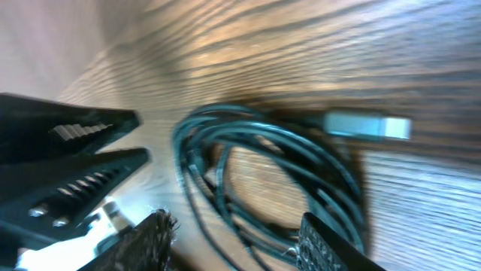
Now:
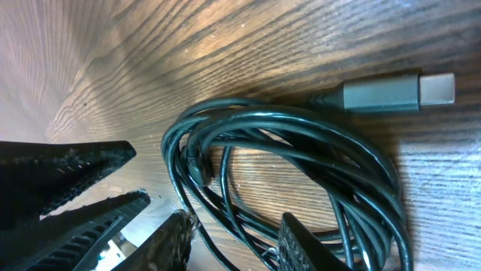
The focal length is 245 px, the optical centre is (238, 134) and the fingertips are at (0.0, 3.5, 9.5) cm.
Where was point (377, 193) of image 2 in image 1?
[344, 201]
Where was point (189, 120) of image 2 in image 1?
[200, 117]
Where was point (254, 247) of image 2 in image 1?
[239, 234]
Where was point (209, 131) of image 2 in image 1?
[215, 129]
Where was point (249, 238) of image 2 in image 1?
[236, 225]
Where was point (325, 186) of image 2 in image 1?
[304, 189]
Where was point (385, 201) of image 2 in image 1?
[350, 210]
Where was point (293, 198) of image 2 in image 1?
[279, 196]
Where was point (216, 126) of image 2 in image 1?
[221, 127]
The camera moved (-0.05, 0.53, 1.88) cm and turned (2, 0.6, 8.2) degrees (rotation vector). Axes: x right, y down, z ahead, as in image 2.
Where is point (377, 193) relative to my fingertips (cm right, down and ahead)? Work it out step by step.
Same point in image 1: (344, 201)
Lens distortion: small
Corrected for the turn = (344, 201) rotated by (-2, -0.6, -8.2) degrees = (351, 194)
Parallax in x = 351 - 377 = -26 px
Pixels from centre = 351 - 238 = 113 px
Depth = (focal length * move right - pixels from centre * move ahead) / parallax = (245 * (-0.05) - 113 * 1.88) / (-26) = (-12.25 - 212.44) / (-26) = -224.69 / (-26) = 8.6 cm
Right of the camera = (x - centre x) * depth / focal length = (377 - 238) * 8.6 / 245 = 4.9 cm
Down from the camera = (y - centre y) * depth / focal length = (193 - 134) * 8.6 / 245 = 2.1 cm
From the fingertips = (right, down, depth) - fingertips = (4.9, 2.1, 8.6) - (0.0, 3.5, 9.5) = (4.9, -1.4, -0.9) cm
Would the fingertips close on that exact spot? maybe
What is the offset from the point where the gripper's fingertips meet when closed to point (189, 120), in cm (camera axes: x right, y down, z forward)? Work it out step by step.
Same point in image 1: (200, 117)
Lens distortion: small, but the parallax is too slight for a reliable depth
Depth by eye: about 11.9 cm
Right of the camera = (x - centre x) * depth / focal length = (189 - 238) * 11.9 / 245 = -2.4 cm
Down from the camera = (y - centre y) * depth / focal length = (120 - 134) * 11.9 / 245 = -0.7 cm
From the fingertips = (right, down, depth) - fingertips = (-2.4, -0.7, 11.9) - (0.0, 3.5, 9.5) = (-2.4, -4.2, 2.4) cm
Would the fingertips close on that exact spot? no
